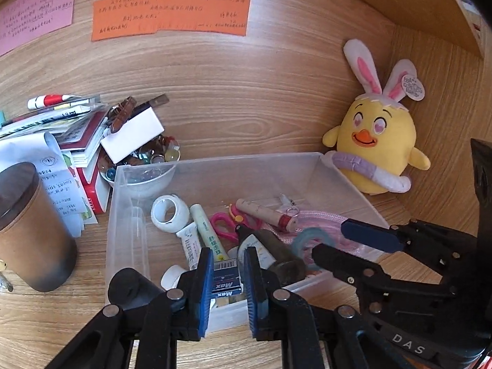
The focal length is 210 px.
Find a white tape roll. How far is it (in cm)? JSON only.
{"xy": [162, 204], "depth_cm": 22.5}
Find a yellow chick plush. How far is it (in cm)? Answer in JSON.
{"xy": [375, 135], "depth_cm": 26.4}
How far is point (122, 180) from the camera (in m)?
0.190
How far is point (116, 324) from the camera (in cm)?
5.8
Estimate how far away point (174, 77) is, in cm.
24.8
